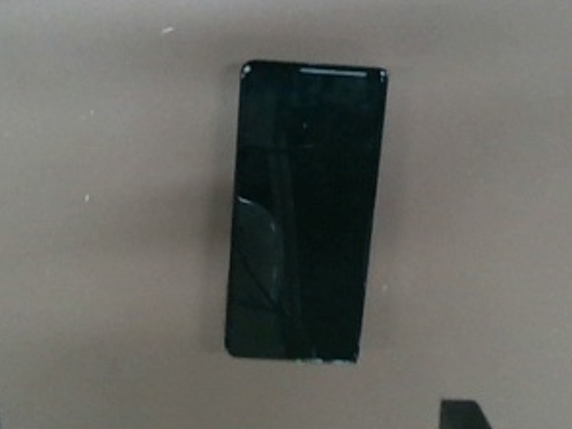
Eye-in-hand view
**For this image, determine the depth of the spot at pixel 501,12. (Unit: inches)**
14.1 inches

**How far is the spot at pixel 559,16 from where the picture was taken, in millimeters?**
361 millimeters

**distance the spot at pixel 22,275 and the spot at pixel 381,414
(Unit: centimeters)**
21.0 centimeters

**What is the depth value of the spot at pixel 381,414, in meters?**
0.430 meters

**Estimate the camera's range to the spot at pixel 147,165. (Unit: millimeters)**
374 millimeters

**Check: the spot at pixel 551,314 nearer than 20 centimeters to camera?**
no

